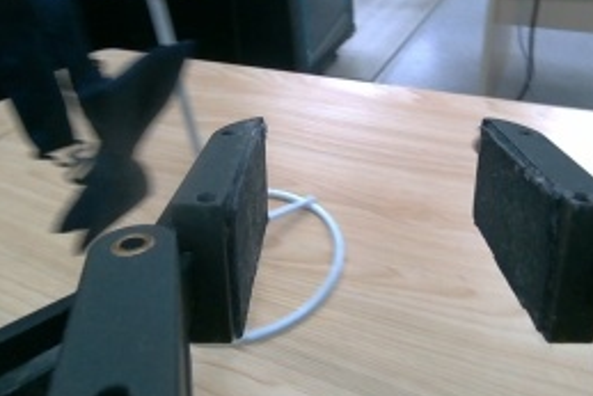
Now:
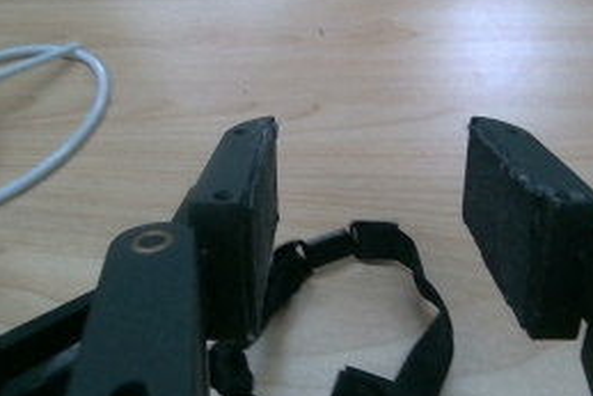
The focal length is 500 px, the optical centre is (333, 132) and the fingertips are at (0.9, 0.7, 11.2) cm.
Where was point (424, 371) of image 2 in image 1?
out of view
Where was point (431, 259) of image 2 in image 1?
out of view
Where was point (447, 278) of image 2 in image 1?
out of view
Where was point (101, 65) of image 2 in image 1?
[333, 221]
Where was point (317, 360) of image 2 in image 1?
out of view
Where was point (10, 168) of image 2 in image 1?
[268, 304]
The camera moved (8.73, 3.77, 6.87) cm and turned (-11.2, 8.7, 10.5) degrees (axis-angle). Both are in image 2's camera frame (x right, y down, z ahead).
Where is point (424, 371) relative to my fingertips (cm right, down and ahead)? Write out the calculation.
Match in image 1: out of view, so can't triangulate
Depth by eye: about 13.9 cm
Right of the camera = (x - centre x) * depth / focal length = (424 - 333) * 13.9 / 500 = 2.5 cm
Down from the camera = (y - centre y) * depth / focal length = (371 - 132) * 13.9 / 500 = 6.6 cm
Offset = (right, down, depth) - fingertips = (2.5, 6.6, 13.9) - (0.9, 0.7, 11.2) = (1.6, 5.9, 2.7) cm
If I closed now, would that point be between the fingertips? no
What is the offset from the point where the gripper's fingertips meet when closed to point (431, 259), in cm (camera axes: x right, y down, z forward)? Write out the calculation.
Match in image 1: out of view, so can't triangulate
Depth by eye: about 18.3 cm
Right of the camera = (x - centre x) * depth / focal length = (431 - 333) * 18.3 / 500 = 3.6 cm
Down from the camera = (y - centre y) * depth / focal length = (259 - 132) * 18.3 / 500 = 4.6 cm
Offset = (right, down, depth) - fingertips = (3.6, 4.6, 18.3) - (0.9, 0.7, 11.2) = (2.7, 3.9, 7.1) cm
If I closed now, would that point be between the fingertips? no
